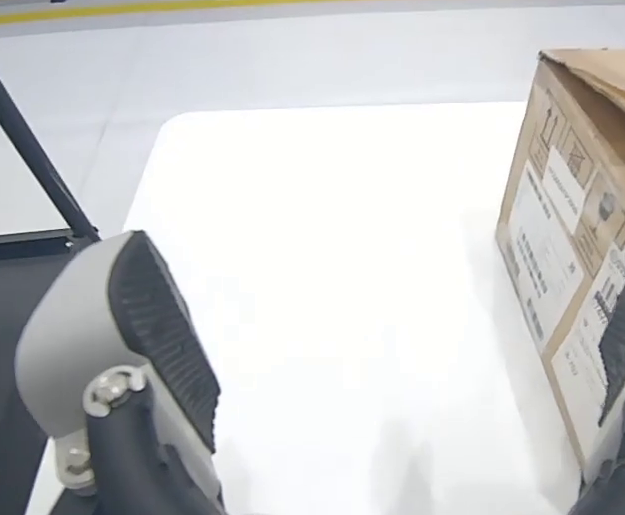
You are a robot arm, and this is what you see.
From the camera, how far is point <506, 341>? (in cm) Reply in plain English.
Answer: The depth of point <506, 341> is 32.9 cm.
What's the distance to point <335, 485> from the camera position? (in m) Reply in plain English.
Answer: Point <335, 485> lies at roughly 0.285 m from the camera.
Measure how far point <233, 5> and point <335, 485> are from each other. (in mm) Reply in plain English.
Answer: The estimated distance from point <335, 485> to point <233, 5> is 2230 mm.
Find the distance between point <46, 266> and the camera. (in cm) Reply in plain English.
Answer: In camera coordinates, point <46, 266> has a depth of 70.3 cm.
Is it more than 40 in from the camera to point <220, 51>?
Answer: Yes
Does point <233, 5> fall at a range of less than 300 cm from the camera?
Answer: Yes
